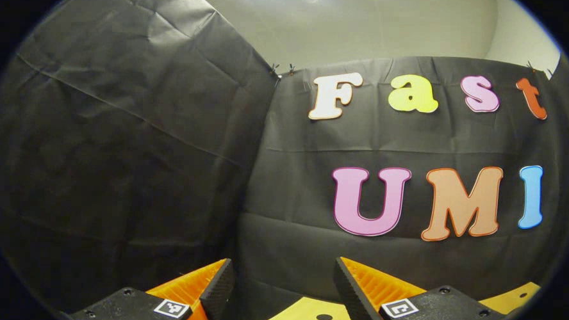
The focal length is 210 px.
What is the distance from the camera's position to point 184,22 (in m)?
0.503

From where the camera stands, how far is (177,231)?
1.771 ft

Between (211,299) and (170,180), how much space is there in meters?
0.534

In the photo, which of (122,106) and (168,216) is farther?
(168,216)

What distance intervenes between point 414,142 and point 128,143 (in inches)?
34.99

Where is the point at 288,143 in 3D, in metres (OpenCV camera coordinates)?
(0.016, -0.087, 0.950)

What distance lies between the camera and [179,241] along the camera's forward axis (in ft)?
1.781

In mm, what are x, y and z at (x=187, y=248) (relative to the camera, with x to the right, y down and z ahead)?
(-328, 338, 569)

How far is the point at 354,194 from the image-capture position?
27.06 inches

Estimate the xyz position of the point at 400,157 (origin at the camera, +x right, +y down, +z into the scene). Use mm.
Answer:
(408, -10, 637)

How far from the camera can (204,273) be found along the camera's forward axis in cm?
11.6

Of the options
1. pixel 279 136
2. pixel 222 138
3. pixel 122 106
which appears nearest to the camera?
pixel 122 106

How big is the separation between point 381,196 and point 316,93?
0.645m

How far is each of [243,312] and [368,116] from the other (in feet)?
3.968

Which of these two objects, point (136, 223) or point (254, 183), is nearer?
point (136, 223)

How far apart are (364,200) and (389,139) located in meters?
0.272

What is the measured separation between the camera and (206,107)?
675mm

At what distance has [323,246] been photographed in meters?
0.678

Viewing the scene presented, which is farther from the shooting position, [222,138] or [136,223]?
[222,138]

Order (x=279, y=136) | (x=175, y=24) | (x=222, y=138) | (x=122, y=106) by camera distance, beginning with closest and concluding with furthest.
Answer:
(x=122, y=106), (x=175, y=24), (x=222, y=138), (x=279, y=136)

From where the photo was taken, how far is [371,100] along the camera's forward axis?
0.785m

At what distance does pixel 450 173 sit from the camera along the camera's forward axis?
53.1cm

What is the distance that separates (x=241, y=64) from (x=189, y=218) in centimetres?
79.3
